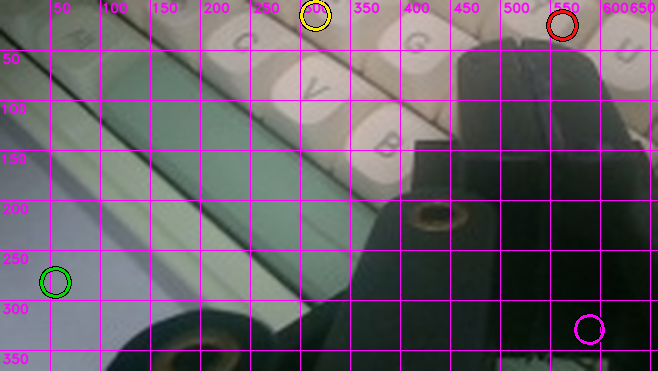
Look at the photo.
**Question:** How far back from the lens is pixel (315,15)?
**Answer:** Its depth is about 14.2cm.

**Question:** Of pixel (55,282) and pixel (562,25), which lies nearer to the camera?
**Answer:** Pretty sure it's pixel (562,25).

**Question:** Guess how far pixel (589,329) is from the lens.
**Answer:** Its depth is about 7.8cm.

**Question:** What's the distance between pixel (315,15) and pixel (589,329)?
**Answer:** I'd say 8.6cm.

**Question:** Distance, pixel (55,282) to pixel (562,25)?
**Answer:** Somewhere around 11.6cm.

